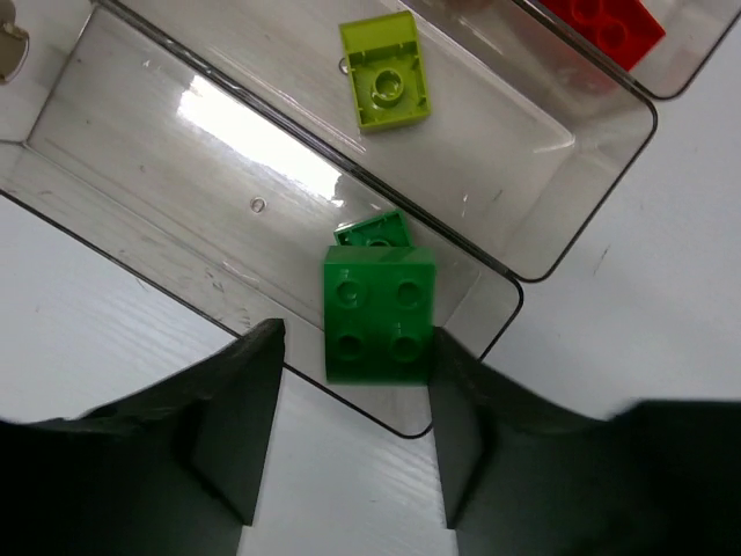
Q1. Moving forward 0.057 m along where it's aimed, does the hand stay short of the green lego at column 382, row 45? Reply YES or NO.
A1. YES.

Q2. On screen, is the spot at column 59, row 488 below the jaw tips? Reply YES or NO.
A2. YES.

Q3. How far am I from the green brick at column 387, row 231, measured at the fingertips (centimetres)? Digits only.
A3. 6.9

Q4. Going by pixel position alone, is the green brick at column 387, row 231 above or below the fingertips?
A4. Above.

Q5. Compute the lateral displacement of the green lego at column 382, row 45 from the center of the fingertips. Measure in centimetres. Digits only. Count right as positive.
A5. 1.0

